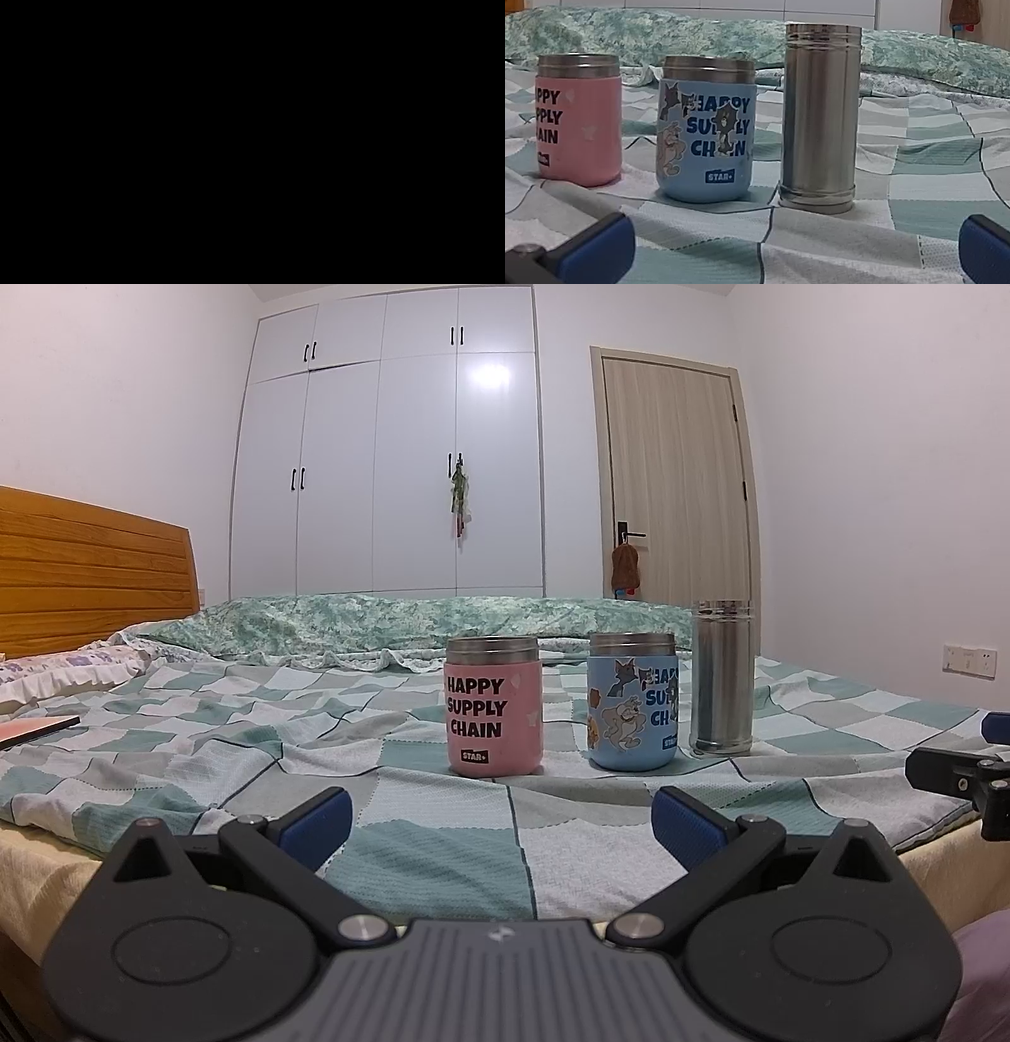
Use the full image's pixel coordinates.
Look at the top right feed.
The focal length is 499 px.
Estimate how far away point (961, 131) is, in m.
0.72
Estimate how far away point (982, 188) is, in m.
0.44
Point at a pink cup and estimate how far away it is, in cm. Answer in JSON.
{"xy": [578, 120], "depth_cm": 38.8}
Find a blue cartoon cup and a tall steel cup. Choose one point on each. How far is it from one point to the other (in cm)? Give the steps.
Blue cartoon cup: at (706, 129), depth ≈ 37.4 cm
Tall steel cup: at (819, 116), depth ≈ 38.2 cm
Difference in the image plane ≈ 8.6 cm
Depth difference = 38.2 - 37.4 = 0.8 cm
Total distance = √(difference in the image plane² + depth difference²) = √(8.6² + 0.8²) = 8.6 cm
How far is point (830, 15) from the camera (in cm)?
231.1
